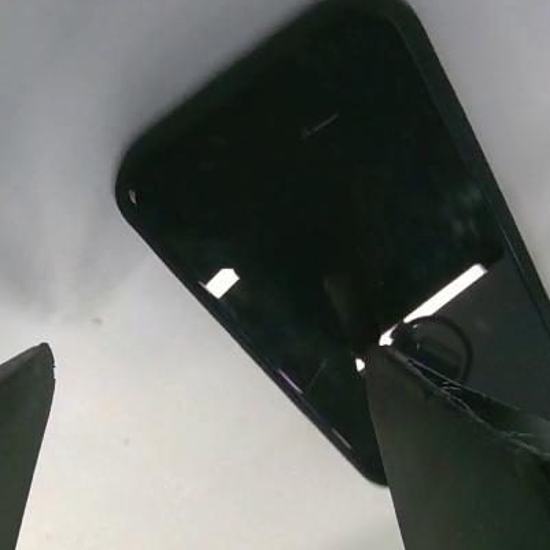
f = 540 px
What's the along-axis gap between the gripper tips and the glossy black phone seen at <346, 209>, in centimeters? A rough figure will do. Roughly 2 centimeters ahead of the tips.
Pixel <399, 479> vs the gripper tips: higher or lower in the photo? Pixel <399, 479> is lower in the photo.
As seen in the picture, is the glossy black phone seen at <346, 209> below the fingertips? No.
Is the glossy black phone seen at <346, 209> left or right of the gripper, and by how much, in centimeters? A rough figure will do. Roughly 4 centimeters right for the glossy black phone seen at <346, 209>.
